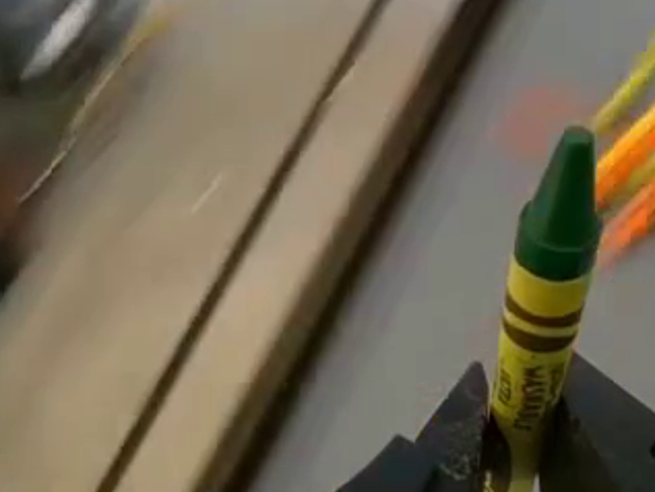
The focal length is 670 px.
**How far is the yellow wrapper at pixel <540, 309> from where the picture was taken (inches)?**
It's roughly 3 in from the lens.

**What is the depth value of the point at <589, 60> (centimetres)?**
Around 32 cm.

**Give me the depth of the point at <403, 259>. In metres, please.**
It's about 0.33 m away.

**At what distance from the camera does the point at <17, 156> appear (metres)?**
It's roughly 2.98 m from the lens.

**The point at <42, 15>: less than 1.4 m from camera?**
nope

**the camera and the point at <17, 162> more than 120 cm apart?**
yep

